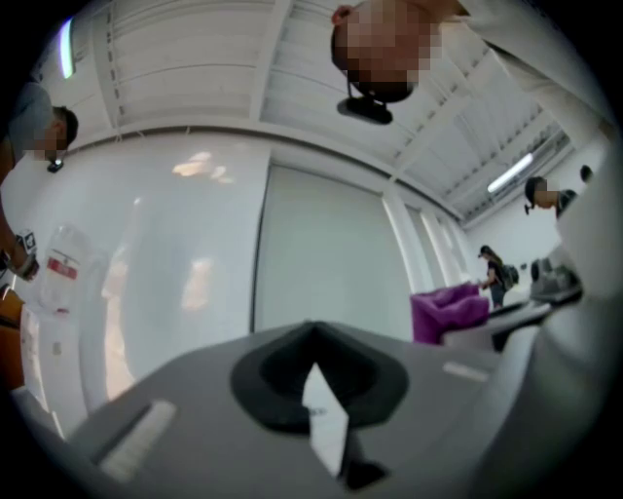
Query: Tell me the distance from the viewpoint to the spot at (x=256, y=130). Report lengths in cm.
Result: 121.3 cm or so.
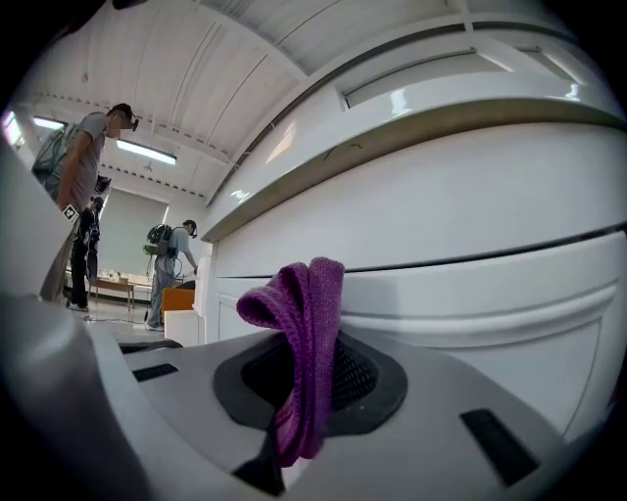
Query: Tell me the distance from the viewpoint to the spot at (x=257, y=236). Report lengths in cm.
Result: 20.7 cm or so.
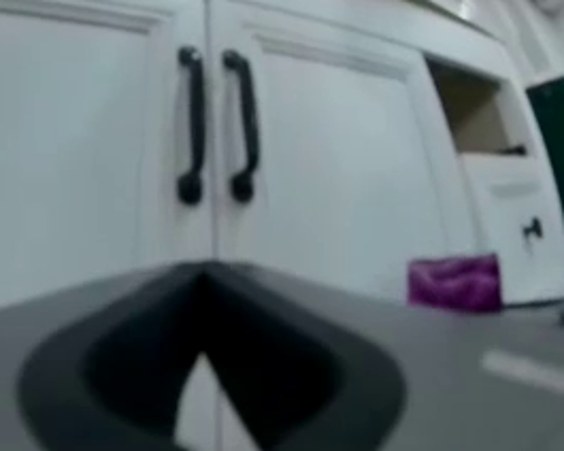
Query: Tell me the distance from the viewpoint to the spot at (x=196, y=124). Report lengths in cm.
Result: 20.3 cm or so.
